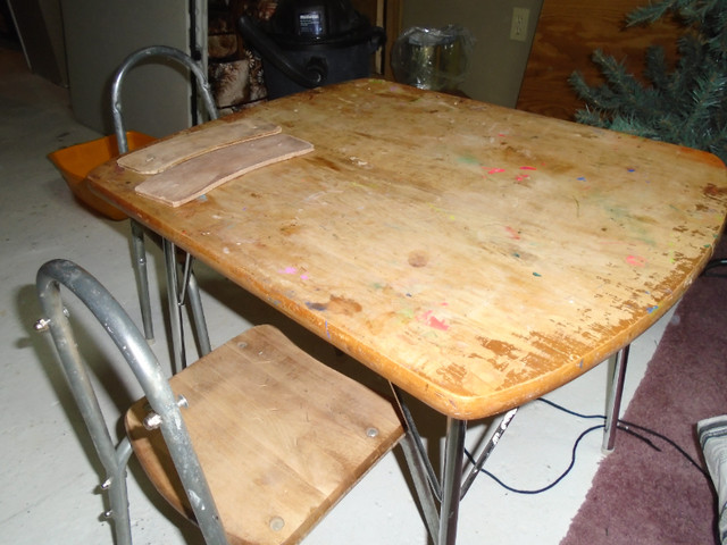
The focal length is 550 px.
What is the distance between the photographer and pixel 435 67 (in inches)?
100

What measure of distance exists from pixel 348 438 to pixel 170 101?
197cm

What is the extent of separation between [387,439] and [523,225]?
0.36m

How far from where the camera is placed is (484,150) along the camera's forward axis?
3.27 feet

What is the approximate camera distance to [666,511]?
1.15 m

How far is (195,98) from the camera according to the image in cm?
227

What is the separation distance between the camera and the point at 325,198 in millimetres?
857

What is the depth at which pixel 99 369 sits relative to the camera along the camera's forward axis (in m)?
1.47

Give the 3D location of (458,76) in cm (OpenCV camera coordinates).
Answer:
(45, -92, 258)

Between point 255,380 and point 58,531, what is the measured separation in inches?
23.4

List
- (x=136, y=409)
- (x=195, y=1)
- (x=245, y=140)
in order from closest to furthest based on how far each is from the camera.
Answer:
(x=136, y=409) < (x=245, y=140) < (x=195, y=1)

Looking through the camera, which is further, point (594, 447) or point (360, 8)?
point (360, 8)

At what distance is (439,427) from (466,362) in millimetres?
819

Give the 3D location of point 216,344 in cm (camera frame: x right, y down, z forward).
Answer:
(-42, 21, 157)

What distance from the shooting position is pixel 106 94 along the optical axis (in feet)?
8.73

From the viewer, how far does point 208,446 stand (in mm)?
779

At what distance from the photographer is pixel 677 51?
1868 mm

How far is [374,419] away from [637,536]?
0.67 m

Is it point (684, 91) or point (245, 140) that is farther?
point (684, 91)

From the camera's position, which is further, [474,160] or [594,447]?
[594,447]

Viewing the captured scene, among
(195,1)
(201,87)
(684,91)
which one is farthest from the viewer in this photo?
(195,1)

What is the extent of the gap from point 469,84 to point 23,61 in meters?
3.23

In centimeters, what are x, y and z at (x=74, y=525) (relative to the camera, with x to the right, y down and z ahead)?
(-59, 52, 112)
